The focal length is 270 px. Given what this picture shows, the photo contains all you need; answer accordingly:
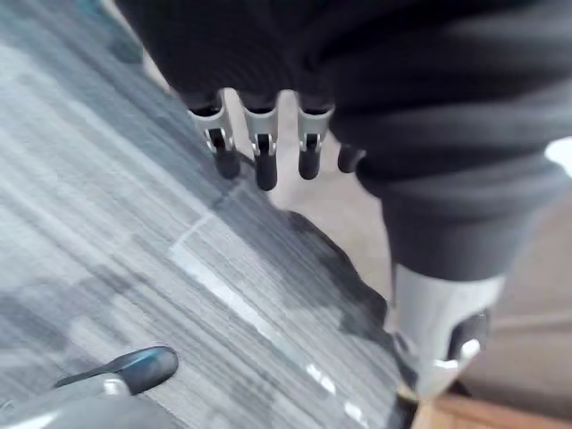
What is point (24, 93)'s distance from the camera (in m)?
0.48

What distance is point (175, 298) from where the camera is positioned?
21.14 inches

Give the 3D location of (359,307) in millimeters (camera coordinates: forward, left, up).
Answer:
(767, -182, -231)

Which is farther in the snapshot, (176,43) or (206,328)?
(206,328)

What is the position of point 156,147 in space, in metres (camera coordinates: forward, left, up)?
(0.570, 0.291, 0.165)

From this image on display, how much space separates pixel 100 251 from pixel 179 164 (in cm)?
22.5

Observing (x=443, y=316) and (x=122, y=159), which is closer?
(x=443, y=316)

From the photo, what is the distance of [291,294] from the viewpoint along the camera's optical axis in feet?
2.17

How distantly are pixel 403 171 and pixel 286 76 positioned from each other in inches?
1.47

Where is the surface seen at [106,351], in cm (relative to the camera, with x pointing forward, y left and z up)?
(46.8, 32.4, -21.7)

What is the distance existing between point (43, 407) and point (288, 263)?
48.7cm

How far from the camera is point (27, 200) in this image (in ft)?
1.49

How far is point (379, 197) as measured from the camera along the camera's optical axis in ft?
0.23

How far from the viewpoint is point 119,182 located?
52.5cm

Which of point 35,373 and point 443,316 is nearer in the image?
point 443,316

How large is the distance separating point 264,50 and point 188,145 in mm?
605

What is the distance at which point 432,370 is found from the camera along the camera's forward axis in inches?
3.46

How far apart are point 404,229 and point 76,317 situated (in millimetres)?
576

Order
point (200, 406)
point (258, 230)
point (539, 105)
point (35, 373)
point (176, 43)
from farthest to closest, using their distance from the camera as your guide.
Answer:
point (258, 230) > point (200, 406) > point (35, 373) > point (176, 43) > point (539, 105)

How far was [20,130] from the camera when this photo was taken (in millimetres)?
464

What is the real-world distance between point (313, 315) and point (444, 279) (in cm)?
64.5

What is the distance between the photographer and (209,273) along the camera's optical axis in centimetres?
57.7

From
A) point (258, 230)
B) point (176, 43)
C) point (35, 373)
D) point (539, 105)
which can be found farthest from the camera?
point (258, 230)
